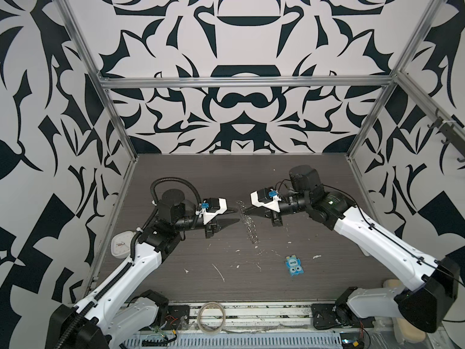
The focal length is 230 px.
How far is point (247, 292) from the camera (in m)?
0.809
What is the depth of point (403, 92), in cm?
86.4
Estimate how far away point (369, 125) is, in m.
1.104
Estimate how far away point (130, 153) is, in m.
1.232
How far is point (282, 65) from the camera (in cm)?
91.3
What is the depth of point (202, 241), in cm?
92.5
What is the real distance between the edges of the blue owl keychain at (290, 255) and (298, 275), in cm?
7.5
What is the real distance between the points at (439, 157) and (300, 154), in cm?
59.4
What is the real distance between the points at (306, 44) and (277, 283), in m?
0.883
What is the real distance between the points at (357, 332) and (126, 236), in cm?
87.2
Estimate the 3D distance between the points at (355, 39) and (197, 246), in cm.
97.8
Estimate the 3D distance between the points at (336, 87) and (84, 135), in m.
1.043
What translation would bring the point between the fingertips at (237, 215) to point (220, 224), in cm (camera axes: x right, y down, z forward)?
-4.7, 1.7, -5.4
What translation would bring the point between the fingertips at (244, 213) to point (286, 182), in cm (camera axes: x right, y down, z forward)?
11.0, -8.9, -5.2
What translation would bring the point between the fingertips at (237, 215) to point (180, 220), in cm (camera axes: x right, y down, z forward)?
-15.4, 0.5, -6.4
